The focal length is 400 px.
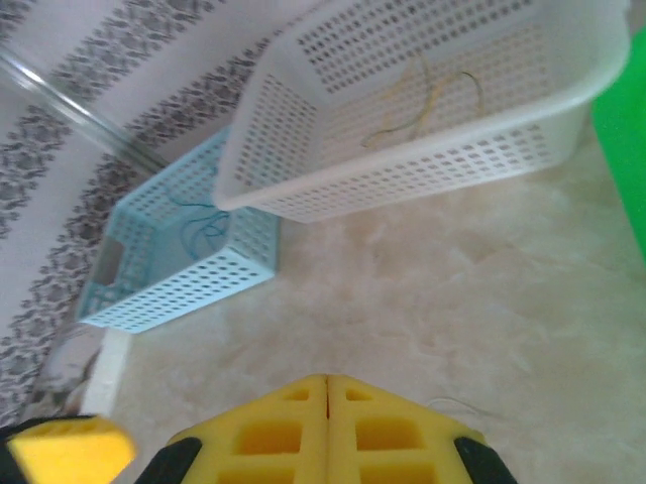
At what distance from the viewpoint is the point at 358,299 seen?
14.50 inches

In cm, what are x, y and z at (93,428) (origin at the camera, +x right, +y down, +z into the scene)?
(-12.8, 10.1, 21.9)

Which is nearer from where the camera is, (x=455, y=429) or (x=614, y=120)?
(x=455, y=429)

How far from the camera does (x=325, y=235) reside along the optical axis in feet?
1.426

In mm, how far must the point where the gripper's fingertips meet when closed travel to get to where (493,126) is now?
207

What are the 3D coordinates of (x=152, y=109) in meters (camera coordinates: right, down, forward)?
(-0.297, -0.239, 0.687)

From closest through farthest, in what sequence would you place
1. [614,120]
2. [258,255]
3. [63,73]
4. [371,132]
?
[614,120]
[258,255]
[371,132]
[63,73]

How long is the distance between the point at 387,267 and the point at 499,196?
11.4 centimetres

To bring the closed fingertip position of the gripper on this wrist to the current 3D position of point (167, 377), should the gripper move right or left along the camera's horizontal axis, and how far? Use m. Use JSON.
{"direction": "left", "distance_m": 0.192}

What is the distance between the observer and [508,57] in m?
0.387

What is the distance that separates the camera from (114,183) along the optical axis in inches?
29.93

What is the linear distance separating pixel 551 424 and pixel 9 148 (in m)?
0.797

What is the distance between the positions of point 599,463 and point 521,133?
201mm

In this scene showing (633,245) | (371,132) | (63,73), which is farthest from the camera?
(63,73)

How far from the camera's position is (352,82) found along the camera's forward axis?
0.507 meters

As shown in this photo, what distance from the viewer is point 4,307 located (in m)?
0.603

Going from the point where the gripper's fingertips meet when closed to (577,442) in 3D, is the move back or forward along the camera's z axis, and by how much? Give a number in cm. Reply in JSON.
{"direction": "forward", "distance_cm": 13.5}

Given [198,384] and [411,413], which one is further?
[198,384]

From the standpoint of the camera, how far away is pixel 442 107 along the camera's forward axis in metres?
0.410

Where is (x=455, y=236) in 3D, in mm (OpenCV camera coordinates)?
(113, -8, 339)

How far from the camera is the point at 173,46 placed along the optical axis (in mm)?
563

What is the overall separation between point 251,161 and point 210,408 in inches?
10.55

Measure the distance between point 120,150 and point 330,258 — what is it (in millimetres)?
566

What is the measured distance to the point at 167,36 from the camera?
1.803ft

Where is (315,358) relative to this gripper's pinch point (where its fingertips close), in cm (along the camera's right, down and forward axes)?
(-0.8, 6.8, 27.3)

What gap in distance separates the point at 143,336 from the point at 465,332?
1.474 ft

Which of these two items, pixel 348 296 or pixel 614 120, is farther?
pixel 348 296
